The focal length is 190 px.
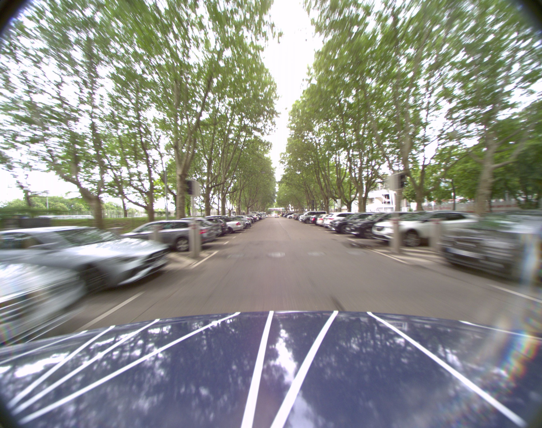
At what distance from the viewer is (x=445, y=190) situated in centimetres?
4237

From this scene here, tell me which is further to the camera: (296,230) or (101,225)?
(101,225)

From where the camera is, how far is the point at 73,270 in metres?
3.83

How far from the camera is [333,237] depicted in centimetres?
1076

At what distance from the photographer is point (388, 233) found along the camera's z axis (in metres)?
8.45

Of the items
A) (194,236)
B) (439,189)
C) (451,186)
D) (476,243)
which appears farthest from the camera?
(451,186)

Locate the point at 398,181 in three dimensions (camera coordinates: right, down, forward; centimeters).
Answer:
(458, -126, 689)

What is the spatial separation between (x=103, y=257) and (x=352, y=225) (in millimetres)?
11139

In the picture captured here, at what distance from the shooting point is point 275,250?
29.1 feet

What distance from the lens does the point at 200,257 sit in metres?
7.42

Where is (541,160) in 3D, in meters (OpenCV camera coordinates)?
(40.05, -8.28, 28.32)

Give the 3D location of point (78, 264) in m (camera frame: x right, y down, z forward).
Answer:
(-3.96, 0.98, 3.89)

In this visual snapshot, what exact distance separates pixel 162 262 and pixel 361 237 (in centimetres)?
943

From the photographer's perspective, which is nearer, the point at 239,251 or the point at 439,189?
the point at 239,251

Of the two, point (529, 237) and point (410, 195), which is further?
point (410, 195)

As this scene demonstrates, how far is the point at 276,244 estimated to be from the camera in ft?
33.8

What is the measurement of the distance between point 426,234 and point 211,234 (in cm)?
962

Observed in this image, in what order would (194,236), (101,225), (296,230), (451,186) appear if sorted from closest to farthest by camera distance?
(194,236) → (296,230) → (101,225) → (451,186)

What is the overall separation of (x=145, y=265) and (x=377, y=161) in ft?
136

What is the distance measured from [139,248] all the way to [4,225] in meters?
13.5

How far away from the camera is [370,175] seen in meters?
41.0

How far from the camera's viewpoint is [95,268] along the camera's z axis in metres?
3.86

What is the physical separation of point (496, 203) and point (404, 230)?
44.7 metres
